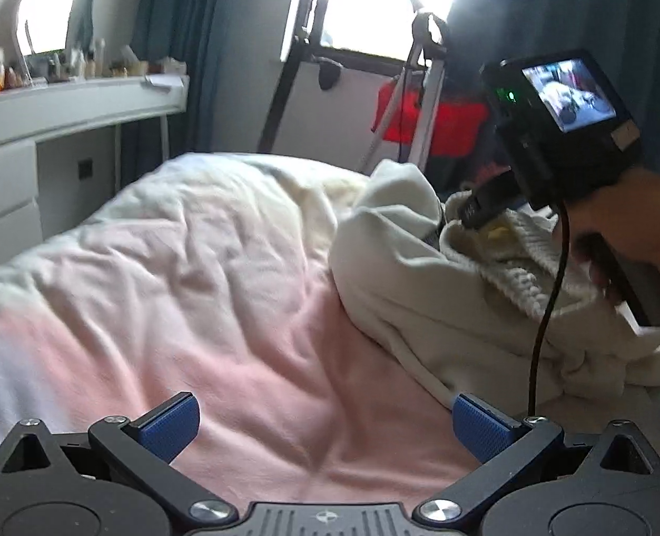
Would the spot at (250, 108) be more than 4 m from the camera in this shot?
no
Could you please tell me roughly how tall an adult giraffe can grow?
An adult giraffe can grow to roughly 5 metres tall.
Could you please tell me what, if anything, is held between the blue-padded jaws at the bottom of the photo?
The blue-padded jaws are open and are not holding anything.
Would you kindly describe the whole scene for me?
The view looks across a bed with a soft pink and white cover, with a bundled off-white piece of fabric lying on it. On the right, a hand holds a black device with a small lit screen and a cable over the fabric. Behind the bed are a white dressing table with small items on top, dark curtains, a window, a metal frame and a red item.
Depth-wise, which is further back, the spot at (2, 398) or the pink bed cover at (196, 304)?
the pink bed cover at (196, 304)
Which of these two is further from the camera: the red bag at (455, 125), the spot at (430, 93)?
the red bag
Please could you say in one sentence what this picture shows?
It shows a bedroom where a hand is holding a black device with a screen over a bundle of off-white fabric on a bed.
